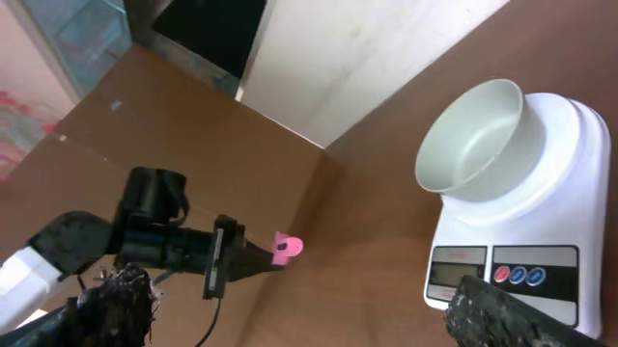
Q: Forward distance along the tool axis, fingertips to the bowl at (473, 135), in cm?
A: 25.5 centimetres
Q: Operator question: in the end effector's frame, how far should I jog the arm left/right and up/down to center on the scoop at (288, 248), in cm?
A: 2.6 centimetres to the left / 19.0 centimetres down
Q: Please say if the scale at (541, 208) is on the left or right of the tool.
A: right
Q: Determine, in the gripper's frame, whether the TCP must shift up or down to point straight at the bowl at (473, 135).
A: down
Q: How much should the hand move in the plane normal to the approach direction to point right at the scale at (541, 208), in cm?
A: 18.9 centimetres to the right / 6.0 centimetres down
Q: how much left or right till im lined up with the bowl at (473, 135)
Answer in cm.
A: 18.0 centimetres to the right
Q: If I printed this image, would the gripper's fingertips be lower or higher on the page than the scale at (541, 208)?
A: lower
